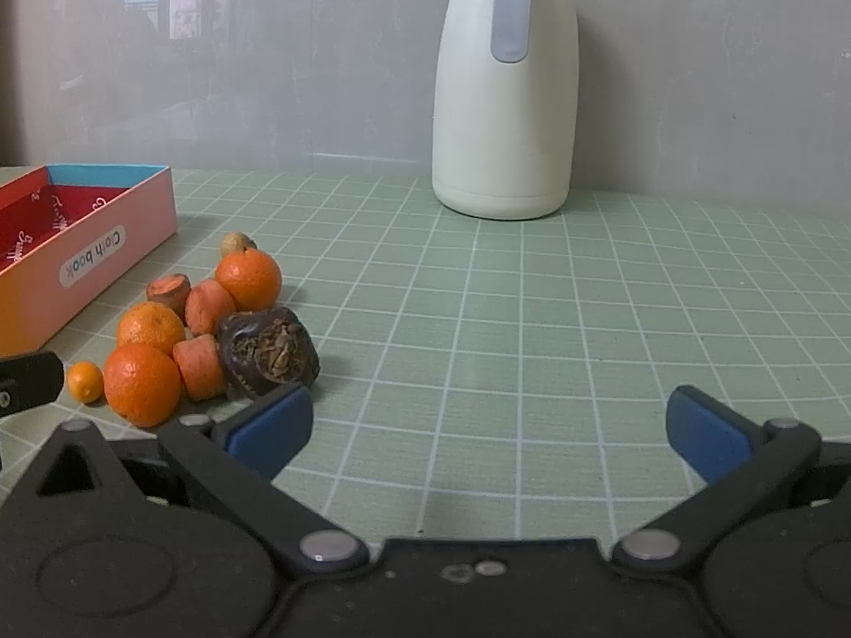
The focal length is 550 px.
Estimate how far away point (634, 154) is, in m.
0.58
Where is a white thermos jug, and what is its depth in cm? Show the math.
Pixel: (523, 167)
Edge pixels: (438, 59), (578, 67)
Apparent span = √((578 - 438)² + (67 - 59)²) = 140 px
Physical span ≈ 12.3 cm
Distance from the camera = focal length · physical span / apparent span = 550 · 12.3 / 140 = 48.3 cm
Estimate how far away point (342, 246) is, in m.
0.42
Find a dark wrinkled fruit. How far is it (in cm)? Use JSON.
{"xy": [267, 349], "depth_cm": 23.5}
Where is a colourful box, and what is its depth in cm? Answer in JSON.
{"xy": [22, 273], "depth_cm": 23.5}
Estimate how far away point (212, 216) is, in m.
0.46
